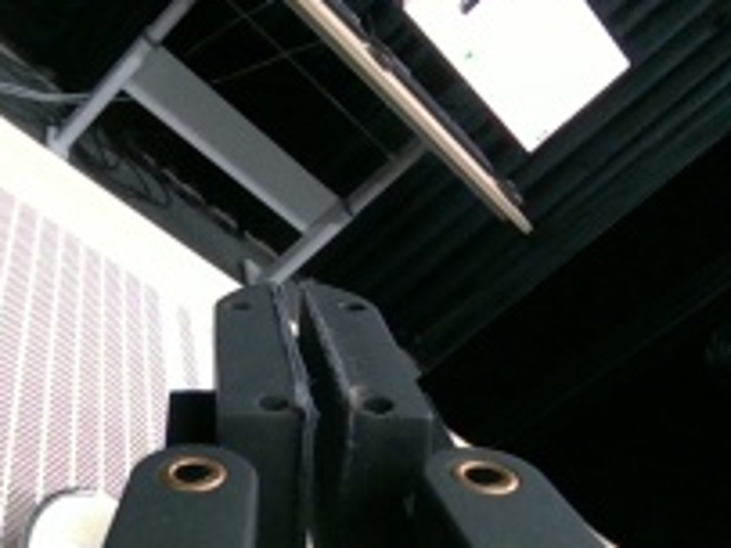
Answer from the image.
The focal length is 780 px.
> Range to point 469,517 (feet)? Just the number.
0.2
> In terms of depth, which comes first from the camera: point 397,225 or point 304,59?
point 304,59
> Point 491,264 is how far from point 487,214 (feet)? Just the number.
0.6
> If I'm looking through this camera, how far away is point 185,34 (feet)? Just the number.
6.6
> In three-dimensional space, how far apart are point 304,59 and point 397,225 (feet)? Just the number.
2.3
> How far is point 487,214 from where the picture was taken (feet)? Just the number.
8.7
